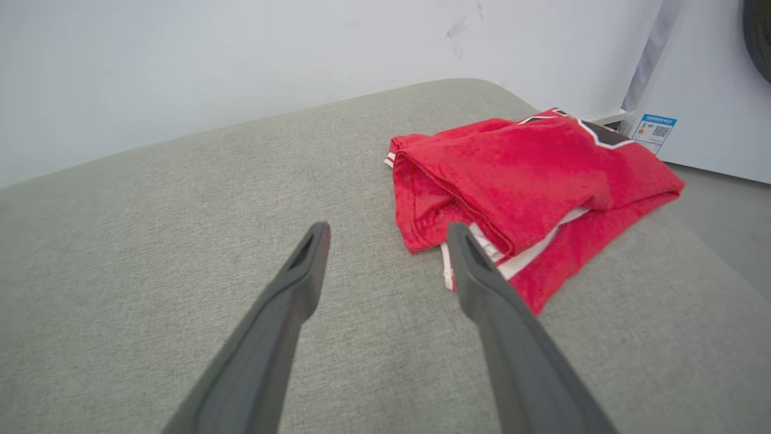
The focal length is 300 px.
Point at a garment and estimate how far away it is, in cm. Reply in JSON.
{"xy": [547, 179], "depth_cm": 21.0}
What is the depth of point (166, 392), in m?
0.172
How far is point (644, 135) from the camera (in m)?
0.767
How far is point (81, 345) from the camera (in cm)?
19.4
